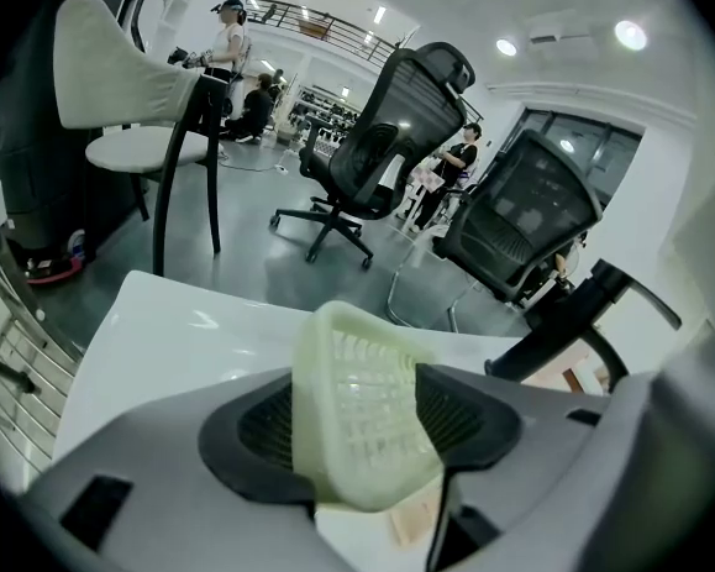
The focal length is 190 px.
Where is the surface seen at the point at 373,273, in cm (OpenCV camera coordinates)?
(9.9, -7.7, 115.1)

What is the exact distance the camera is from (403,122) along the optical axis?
0.602 metres

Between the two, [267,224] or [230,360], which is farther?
[267,224]

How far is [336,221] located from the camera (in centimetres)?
108.6

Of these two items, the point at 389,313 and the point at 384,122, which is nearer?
the point at 384,122

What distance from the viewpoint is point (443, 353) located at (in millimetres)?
172

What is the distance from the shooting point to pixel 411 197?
6.430ft

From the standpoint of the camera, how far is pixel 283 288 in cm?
77.1

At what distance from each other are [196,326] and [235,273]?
73.7 centimetres

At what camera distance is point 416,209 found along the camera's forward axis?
2.001 m

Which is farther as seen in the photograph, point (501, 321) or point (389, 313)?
point (501, 321)

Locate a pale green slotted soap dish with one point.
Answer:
(362,403)

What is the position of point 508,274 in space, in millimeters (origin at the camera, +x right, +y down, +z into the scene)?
(691, -44, 710)

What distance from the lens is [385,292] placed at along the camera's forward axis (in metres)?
1.075

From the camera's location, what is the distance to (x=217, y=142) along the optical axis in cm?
38.3

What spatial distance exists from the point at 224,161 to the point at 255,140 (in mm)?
1735

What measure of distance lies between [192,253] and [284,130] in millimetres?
4548

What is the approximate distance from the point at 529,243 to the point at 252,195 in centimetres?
171.3
